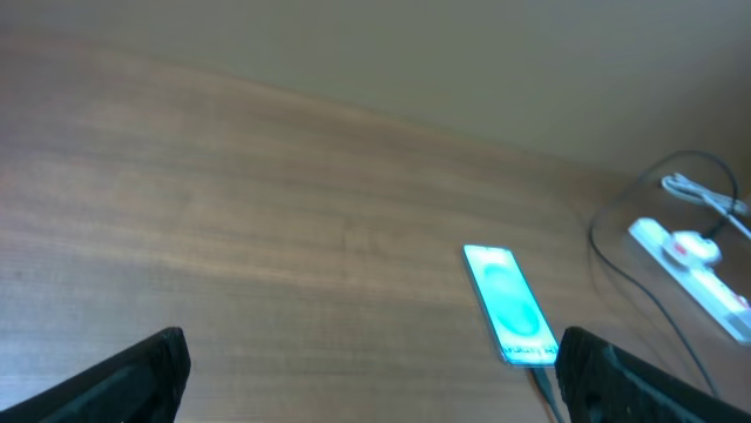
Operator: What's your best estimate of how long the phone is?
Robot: 14.5cm.
